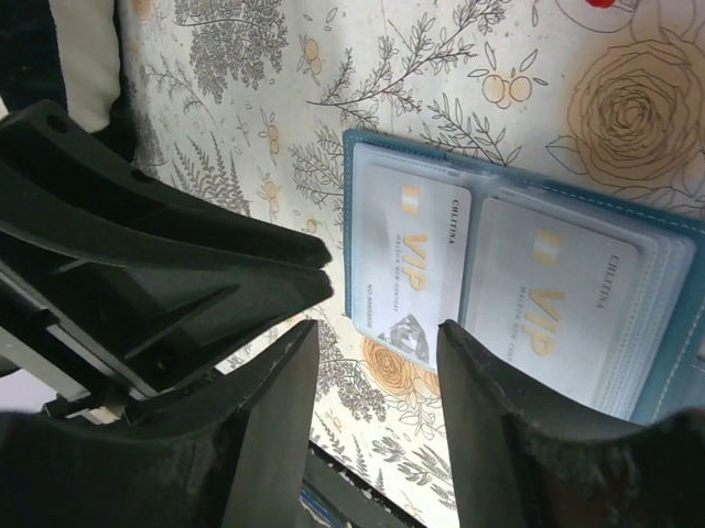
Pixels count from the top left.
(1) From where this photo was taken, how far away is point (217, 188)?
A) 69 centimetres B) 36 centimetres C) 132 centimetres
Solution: B
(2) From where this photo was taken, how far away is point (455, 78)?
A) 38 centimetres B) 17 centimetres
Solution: B
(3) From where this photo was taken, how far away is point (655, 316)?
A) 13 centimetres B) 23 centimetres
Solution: A
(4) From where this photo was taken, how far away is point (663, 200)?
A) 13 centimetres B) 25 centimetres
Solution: A
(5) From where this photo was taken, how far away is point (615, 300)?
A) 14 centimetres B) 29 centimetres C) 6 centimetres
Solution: A
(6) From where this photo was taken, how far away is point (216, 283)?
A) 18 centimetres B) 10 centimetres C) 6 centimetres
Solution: A
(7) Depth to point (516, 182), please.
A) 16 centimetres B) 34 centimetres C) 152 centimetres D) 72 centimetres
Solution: A
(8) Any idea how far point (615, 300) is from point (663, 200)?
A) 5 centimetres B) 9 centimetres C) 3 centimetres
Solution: C
